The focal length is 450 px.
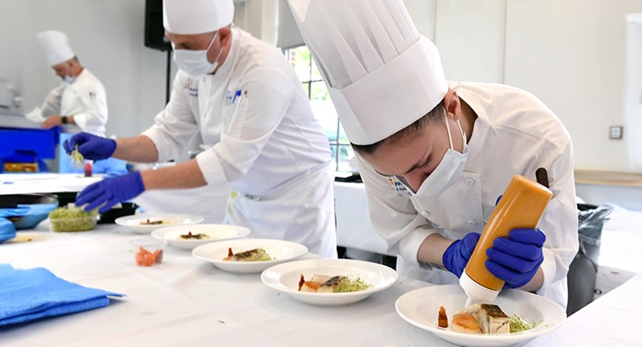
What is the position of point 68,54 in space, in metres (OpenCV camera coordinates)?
(-2.55, -1.20, 4.62)

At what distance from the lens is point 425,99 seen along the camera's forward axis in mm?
990

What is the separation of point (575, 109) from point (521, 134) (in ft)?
9.91

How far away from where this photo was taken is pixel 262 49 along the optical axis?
7.11ft

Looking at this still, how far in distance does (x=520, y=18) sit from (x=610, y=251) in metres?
2.34

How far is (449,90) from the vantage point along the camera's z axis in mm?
1078

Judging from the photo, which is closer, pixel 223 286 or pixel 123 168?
pixel 223 286

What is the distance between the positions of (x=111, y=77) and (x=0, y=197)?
3.36 meters

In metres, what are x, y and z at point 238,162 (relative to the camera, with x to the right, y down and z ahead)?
(-0.35, -0.05, 1.94)

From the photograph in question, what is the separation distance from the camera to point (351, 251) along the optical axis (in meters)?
3.60

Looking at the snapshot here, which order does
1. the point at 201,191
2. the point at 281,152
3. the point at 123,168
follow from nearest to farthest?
the point at 281,152 → the point at 201,191 → the point at 123,168

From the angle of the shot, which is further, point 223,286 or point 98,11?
point 98,11

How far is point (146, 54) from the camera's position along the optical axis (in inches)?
212

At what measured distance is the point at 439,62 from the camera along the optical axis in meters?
1.06

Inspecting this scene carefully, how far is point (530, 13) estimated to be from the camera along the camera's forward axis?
3.88 meters

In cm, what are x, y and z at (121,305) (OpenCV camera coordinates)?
(-46, 30, 105)

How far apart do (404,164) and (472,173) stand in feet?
0.98

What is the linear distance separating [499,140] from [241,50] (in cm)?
142

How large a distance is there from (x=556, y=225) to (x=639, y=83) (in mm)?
2950

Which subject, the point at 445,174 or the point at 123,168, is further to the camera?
the point at 123,168

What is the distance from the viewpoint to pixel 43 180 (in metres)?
3.25

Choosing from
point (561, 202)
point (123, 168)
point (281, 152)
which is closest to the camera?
point (561, 202)

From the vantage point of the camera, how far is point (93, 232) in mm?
1894
